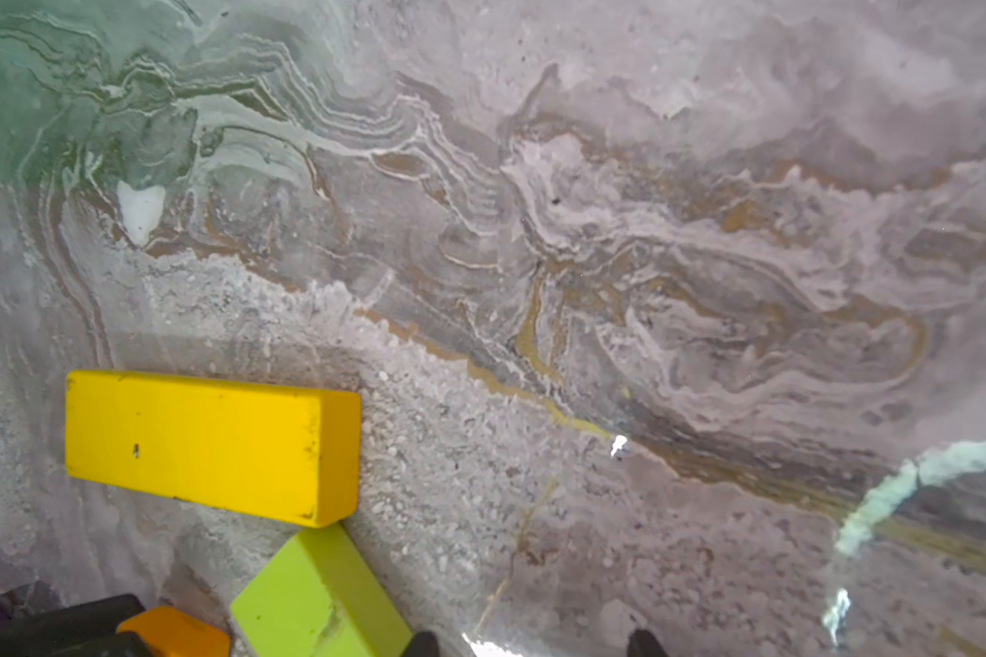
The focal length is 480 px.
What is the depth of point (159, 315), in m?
0.148
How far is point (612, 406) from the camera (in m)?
0.106
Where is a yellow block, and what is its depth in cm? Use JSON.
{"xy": [237, 446], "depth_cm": 12.0}
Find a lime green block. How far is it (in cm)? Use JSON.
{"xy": [328, 634], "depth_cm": 11.4}
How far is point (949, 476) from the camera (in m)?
0.087
